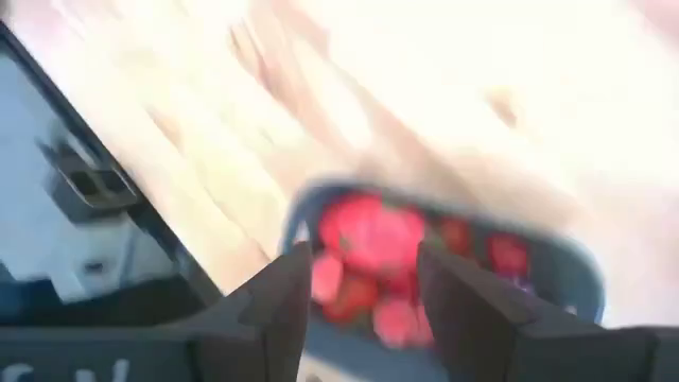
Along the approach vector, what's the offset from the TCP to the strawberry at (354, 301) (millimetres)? 81
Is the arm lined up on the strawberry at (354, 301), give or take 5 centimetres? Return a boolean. false
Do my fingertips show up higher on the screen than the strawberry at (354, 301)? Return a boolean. true
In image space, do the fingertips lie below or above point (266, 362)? above
